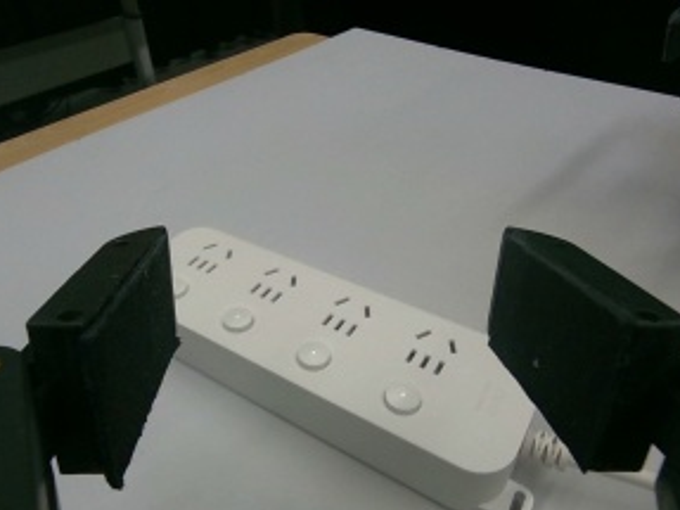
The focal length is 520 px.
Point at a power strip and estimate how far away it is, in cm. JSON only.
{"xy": [342, 357], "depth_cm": 22.6}
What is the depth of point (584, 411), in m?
0.083
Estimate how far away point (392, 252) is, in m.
0.324
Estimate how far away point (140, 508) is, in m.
0.209
